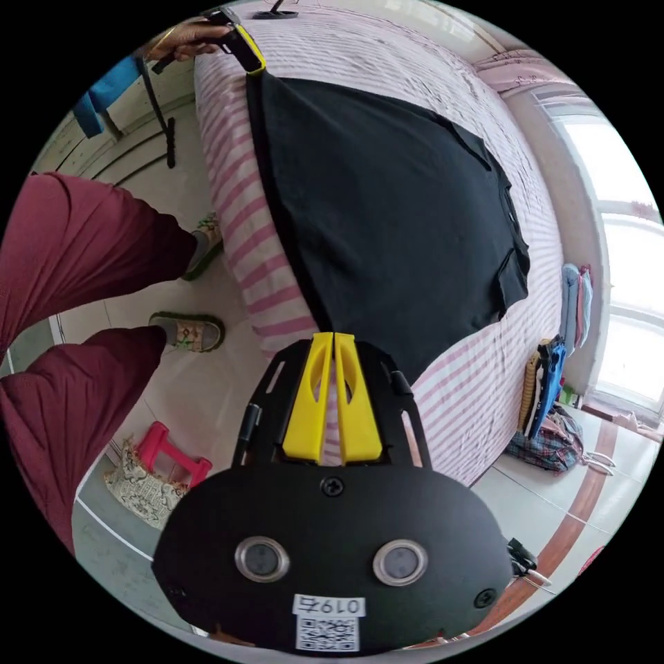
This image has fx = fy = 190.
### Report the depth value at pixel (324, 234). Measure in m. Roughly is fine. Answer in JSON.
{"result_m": 0.18}

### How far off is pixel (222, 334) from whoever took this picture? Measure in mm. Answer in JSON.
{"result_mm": 655}

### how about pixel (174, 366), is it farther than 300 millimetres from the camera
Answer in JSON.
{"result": true}

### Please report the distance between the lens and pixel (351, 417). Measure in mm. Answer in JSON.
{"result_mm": 70}

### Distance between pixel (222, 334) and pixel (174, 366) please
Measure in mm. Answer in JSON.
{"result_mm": 276}

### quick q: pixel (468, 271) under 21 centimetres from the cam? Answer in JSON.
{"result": false}

